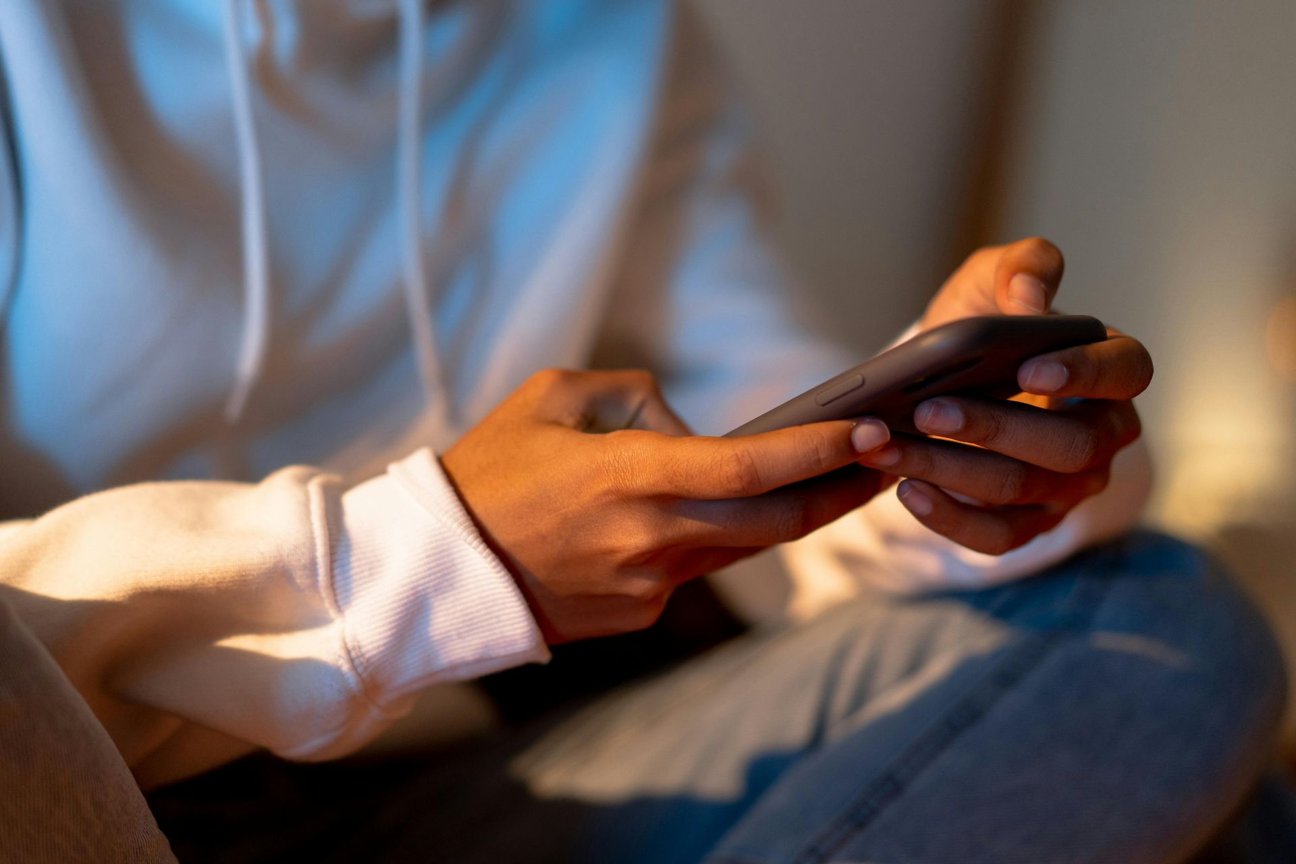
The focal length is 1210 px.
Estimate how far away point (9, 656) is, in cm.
35.5
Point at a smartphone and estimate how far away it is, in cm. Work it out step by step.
Location: (933, 369)
Edge pixels: (726, 437), (1101, 322)
Span in the image = sqrt((1101 - 726)^2 + (437 - 322)^2) = 392 px
Real span: about 12.5 cm
Depth = focal length * real span / span in the image = 1210 * 12.5 / 392 = 38.6 cm
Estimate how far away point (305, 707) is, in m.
0.447
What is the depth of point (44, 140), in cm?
54.4
